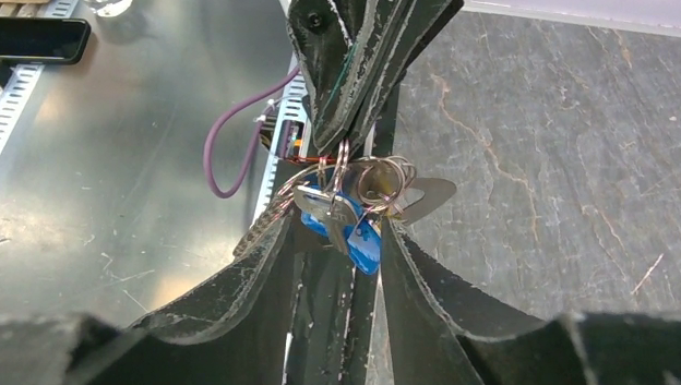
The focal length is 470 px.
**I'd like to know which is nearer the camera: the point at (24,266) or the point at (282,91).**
the point at (24,266)

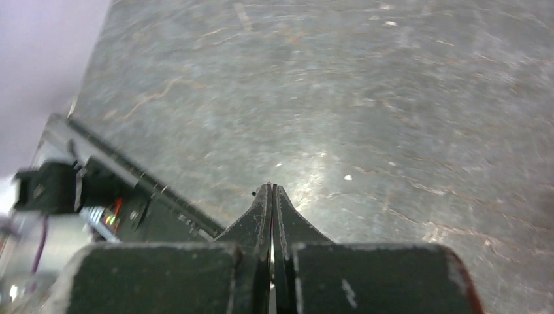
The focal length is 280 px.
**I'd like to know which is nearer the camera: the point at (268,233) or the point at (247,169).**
the point at (268,233)

